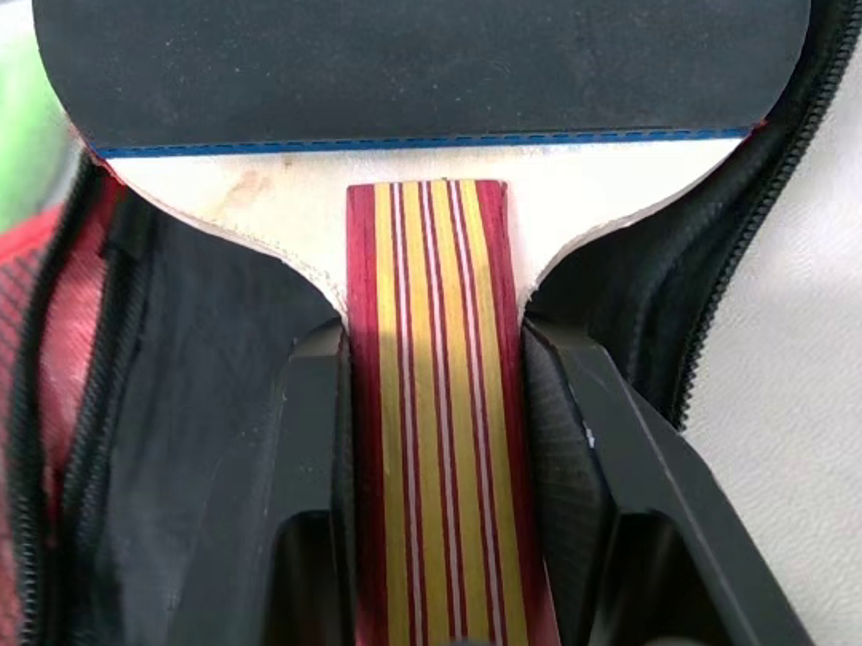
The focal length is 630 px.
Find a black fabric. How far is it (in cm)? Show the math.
Location: (219, 19)
Endpoints: (37, 24), (805, 24)
Apparent span = 805 - 37 = 768 px
Physical span: about 13.7 cm
Depth = focal length * physical span / apparent span = 630 * 13.7 / 768 = 11.2 cm
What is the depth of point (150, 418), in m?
0.132
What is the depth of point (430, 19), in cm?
11.1
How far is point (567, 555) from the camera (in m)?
0.070
